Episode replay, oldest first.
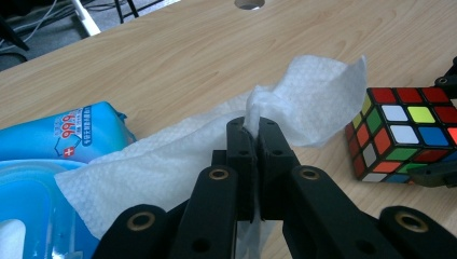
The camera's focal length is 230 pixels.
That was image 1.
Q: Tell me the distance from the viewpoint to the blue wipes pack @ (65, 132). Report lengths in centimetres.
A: around 15.9 centimetres
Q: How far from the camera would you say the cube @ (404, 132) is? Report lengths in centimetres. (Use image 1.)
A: around 15.6 centimetres
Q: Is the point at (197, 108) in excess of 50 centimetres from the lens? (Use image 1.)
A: no
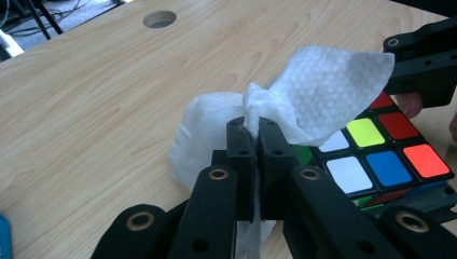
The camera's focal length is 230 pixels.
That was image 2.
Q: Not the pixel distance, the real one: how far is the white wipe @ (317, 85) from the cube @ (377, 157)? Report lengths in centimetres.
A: around 4.0 centimetres
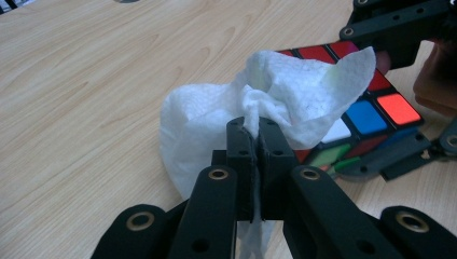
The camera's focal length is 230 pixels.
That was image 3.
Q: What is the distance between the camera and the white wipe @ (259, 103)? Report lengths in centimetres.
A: around 9.3 centimetres
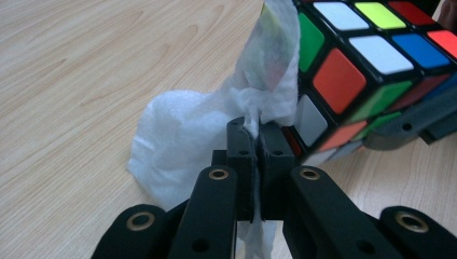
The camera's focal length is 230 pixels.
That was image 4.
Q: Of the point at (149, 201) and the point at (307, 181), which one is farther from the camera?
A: the point at (149, 201)
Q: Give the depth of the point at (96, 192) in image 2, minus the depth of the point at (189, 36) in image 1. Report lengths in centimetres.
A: -14.2 centimetres
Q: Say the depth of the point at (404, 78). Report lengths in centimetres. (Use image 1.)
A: around 26.5 centimetres
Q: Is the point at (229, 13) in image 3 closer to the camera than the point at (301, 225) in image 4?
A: no
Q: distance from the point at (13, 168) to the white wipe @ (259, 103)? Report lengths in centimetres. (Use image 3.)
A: around 20.5 centimetres
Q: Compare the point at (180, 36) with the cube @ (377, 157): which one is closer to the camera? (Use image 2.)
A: the cube @ (377, 157)
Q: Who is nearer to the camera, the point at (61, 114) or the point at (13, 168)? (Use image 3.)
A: the point at (13, 168)
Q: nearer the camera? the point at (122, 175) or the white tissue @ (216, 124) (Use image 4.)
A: the white tissue @ (216, 124)
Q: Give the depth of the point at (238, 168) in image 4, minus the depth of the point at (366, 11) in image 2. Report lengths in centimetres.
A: -25.9 centimetres
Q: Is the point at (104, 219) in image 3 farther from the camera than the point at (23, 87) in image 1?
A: no
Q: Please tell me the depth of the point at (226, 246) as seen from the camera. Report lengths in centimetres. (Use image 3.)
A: around 4.6 centimetres
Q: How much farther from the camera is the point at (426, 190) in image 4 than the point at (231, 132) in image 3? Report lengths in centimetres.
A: 7.4 centimetres
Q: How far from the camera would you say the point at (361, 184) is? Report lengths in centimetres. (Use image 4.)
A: around 16.3 centimetres
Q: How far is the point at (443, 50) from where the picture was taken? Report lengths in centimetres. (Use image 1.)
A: around 28.9 centimetres
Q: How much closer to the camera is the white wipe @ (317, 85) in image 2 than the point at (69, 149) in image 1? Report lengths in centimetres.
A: 5.3 centimetres
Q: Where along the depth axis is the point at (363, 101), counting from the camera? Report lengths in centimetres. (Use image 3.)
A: around 10.1 centimetres
